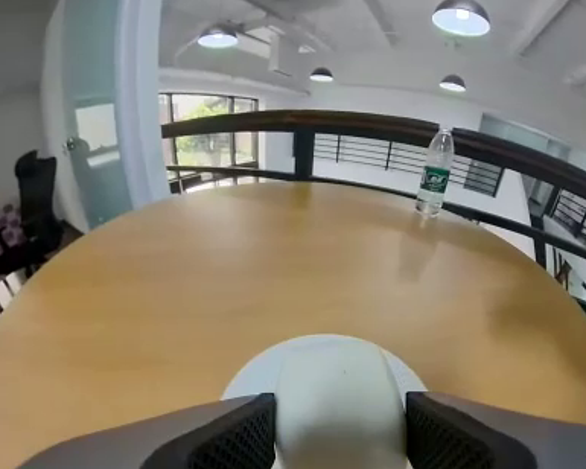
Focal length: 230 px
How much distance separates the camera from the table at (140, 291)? 26.4 centimetres
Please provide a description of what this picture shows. A gripper is positioned around a pale, cream-white object above a white round item on a wooden table, with a clear bottle bearing a green label near the far edge and a railing and hanging lamps beyond.
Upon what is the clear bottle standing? The wooden table
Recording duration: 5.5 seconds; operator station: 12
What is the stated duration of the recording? 5.5 seconds
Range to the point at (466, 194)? 469.4 centimetres
